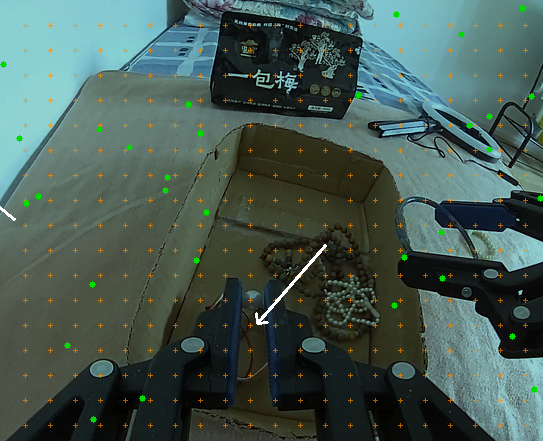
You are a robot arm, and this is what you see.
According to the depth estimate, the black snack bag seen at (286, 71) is 15.9 inches from the camera.
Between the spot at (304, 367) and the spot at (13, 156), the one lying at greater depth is the spot at (13, 156).
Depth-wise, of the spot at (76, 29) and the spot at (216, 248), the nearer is the spot at (216, 248).
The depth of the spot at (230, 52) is 14.4 inches.
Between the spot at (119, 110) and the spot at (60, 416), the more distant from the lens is the spot at (119, 110).
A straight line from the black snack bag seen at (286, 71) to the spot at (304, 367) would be 16.7 inches long.
